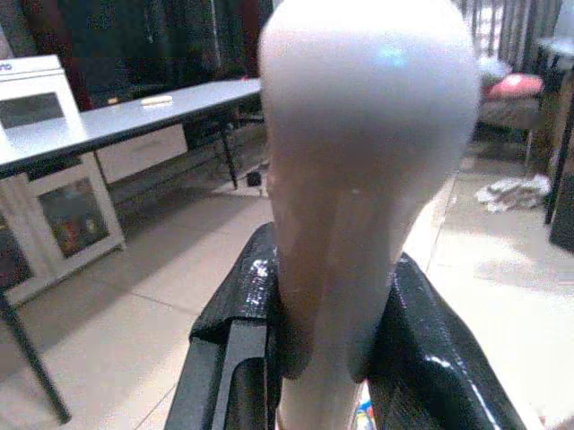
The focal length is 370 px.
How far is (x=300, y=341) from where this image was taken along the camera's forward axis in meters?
0.067

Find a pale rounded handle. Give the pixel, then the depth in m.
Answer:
[368, 134], 0.058 m

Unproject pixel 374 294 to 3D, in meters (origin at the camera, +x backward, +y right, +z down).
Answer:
(-0.060, 0.014, 0.013)

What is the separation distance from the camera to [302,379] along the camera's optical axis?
2.87 inches

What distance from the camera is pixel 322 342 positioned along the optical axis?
0.065m

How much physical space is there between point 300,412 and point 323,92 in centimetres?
6.7

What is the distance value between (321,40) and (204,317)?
53 millimetres

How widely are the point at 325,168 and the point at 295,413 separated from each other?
2.21 inches

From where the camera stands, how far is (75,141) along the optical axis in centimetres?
87.0

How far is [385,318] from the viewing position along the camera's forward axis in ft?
0.232

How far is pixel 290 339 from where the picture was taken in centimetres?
6.8

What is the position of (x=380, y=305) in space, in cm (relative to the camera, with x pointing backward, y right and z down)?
(-6.4, 1.6, 1.6)

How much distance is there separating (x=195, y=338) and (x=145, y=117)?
1.138 m

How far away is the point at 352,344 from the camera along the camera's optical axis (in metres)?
0.067

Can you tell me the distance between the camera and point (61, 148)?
822 millimetres
